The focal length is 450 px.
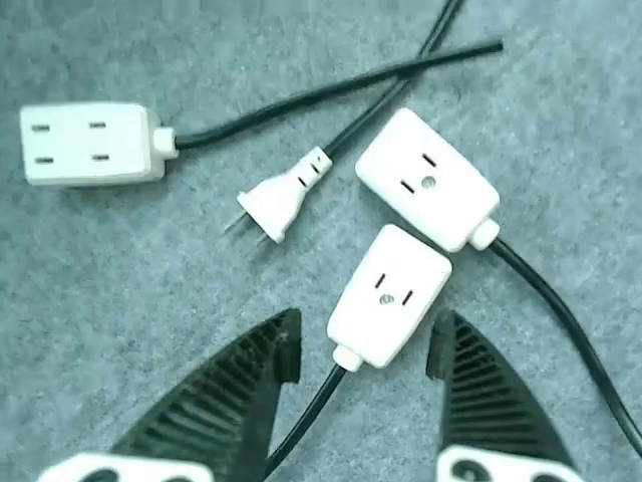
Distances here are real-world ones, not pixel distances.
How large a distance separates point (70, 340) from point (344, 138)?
0.524ft

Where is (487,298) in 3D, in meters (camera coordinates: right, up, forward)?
(0.065, -0.024, 0.194)

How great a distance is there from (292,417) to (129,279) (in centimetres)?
9.8

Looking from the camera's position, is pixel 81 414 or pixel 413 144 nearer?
pixel 413 144

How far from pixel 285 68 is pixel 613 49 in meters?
0.13

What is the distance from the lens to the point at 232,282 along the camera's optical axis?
0.20 metres

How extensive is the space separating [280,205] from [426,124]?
0.231 ft

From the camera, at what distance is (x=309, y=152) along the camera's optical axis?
0.20 m

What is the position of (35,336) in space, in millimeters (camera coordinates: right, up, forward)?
(-142, -45, 216)

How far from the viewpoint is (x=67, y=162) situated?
19.5 centimetres

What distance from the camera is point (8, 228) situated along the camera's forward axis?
8.30 inches

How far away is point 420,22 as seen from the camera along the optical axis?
18.5cm

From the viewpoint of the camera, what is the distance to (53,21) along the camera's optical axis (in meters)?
0.20

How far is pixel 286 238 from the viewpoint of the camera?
201mm

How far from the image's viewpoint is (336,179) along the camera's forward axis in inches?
7.75

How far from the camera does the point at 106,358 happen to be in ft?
0.70

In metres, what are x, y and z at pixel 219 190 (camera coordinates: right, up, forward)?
(-0.051, 0.023, 0.202)

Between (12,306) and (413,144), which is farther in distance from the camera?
(12,306)

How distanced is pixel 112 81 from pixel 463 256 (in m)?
0.17

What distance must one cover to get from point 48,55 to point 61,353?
138 mm
